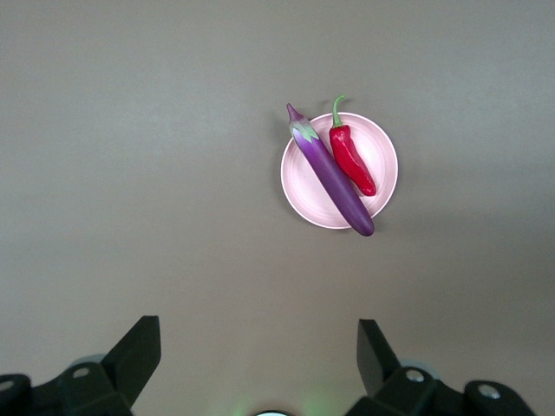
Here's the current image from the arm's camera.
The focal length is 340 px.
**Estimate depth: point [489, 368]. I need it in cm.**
Approximately 66.8 centimetres

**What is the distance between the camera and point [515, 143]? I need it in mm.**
Approximately 577 millimetres

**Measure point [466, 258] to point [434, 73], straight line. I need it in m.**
Approximately 0.339 metres

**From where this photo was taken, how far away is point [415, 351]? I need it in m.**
Approximately 0.667 metres

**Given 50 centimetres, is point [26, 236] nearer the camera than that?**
No

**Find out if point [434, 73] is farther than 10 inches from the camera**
Yes

